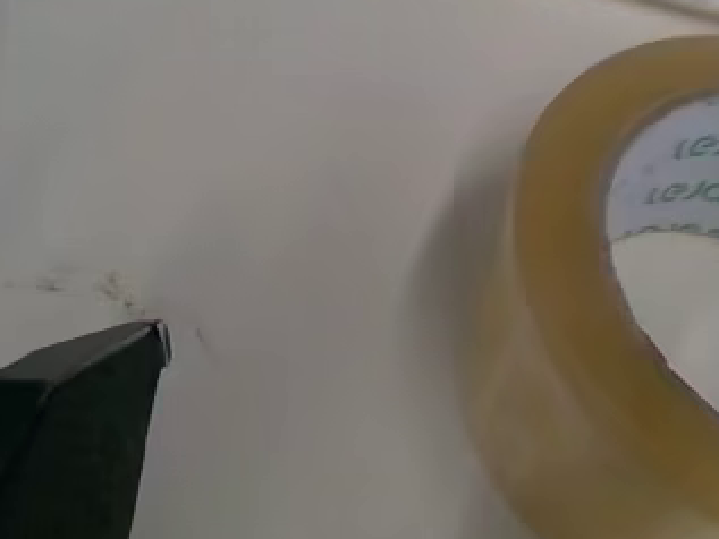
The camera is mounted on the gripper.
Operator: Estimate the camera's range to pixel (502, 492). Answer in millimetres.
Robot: 152 mm.
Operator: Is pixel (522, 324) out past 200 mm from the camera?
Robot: No.
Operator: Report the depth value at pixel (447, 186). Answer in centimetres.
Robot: 18.5 cm.
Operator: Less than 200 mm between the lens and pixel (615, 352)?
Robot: Yes.
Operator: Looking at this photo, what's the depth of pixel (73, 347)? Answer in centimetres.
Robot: 9.3 cm.
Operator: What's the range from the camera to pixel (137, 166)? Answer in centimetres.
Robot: 18.3 cm.
